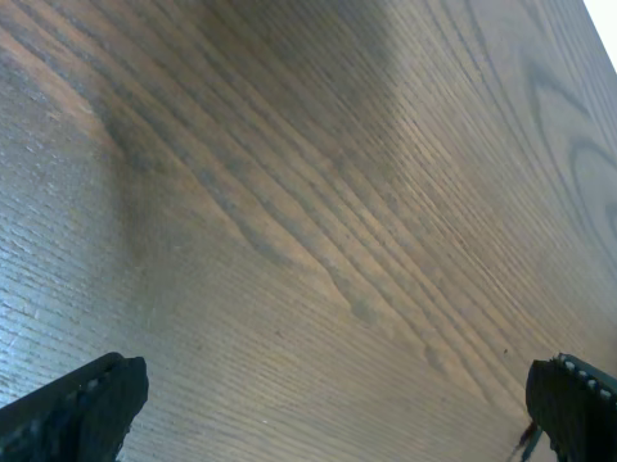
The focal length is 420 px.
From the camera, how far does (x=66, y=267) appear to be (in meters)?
0.196

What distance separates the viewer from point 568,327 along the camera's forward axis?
41.0 cm

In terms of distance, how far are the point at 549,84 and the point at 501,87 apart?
6.5cm

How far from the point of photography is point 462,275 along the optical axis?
0.323 meters

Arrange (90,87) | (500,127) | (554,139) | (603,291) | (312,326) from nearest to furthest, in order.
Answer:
(90,87) → (312,326) → (500,127) → (554,139) → (603,291)

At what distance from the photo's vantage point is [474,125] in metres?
0.309

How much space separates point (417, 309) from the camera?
0.997 ft

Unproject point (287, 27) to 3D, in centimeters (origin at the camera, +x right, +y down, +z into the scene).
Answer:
(-1.1, -11.2, 23.0)

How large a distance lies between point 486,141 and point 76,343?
0.299 m

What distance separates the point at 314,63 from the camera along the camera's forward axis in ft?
0.790

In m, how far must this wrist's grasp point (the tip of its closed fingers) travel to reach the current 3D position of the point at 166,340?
0.151

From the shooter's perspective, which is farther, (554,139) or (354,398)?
(554,139)

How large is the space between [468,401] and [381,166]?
221 millimetres

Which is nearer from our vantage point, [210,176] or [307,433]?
[210,176]

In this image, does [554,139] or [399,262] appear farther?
[554,139]

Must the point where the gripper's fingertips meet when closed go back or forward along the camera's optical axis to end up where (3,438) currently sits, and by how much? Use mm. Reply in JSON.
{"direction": "back", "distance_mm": 31}

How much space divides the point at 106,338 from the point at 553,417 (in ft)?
0.633

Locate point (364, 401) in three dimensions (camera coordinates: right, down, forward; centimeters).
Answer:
(4.0, 11.9, 29.0)

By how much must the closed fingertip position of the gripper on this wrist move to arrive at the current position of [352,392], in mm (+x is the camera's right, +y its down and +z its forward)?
(24, 76, 189)

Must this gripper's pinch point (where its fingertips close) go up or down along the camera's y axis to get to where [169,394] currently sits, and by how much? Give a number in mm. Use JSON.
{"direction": "down", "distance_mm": 53}

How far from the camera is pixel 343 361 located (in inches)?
10.90

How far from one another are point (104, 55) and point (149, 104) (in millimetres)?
27

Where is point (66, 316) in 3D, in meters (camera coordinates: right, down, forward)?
(-0.110, 0.039, 0.199)

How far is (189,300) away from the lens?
22.4cm

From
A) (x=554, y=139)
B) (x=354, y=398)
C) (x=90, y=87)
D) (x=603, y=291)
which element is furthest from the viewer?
(x=603, y=291)

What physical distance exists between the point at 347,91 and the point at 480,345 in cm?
23.8

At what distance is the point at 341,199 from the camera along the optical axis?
0.261 meters
